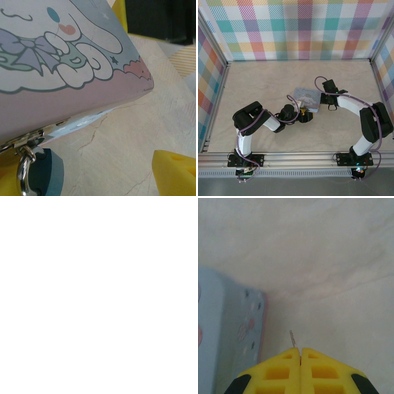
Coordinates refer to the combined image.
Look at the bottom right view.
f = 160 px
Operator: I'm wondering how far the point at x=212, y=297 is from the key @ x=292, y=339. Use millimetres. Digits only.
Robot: 86
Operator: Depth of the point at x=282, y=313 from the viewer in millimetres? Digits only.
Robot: 147
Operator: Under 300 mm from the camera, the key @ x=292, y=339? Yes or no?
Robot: Yes.
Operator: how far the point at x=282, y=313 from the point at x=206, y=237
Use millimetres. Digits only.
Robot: 108
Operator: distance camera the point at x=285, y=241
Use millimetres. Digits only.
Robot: 151
